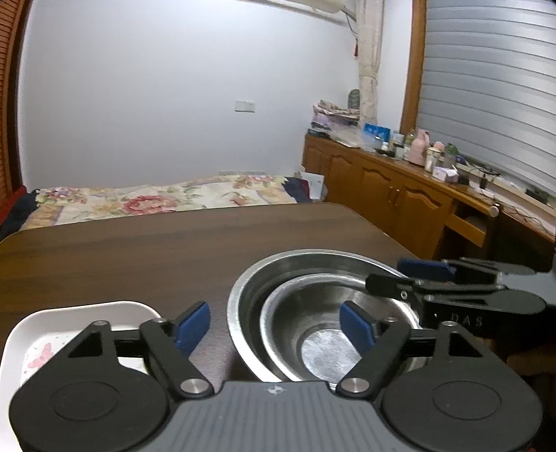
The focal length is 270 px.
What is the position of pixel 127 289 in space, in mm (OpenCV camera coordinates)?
(-163, 67, 257)

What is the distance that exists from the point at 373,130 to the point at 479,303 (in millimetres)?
2124

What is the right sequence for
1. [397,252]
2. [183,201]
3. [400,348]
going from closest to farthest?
[400,348]
[397,252]
[183,201]

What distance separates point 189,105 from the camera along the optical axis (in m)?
1.912

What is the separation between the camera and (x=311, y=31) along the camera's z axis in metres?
1.984

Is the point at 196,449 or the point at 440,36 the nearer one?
the point at 196,449

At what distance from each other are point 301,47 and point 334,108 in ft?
2.148

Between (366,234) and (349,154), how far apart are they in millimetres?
1559

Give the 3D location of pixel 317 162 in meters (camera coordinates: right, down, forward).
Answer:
(0.340, -0.544, 2.274)

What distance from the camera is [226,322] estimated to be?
0.239m

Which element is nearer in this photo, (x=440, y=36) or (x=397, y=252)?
(x=397, y=252)

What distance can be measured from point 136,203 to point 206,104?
47.23 inches

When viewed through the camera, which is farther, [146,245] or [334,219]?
[334,219]

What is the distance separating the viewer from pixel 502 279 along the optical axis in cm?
15.0

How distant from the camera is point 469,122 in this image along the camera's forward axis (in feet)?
4.502

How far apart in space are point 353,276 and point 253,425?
19.0 centimetres

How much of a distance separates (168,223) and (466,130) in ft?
6.103

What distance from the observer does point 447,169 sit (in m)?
1.291

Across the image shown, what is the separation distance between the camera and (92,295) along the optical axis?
23.7 cm

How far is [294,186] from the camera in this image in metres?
1.529

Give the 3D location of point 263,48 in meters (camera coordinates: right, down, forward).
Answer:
(-0.122, -1.490, 1.921)

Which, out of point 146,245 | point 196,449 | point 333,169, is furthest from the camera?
point 333,169

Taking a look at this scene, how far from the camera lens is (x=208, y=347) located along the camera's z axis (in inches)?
8.25
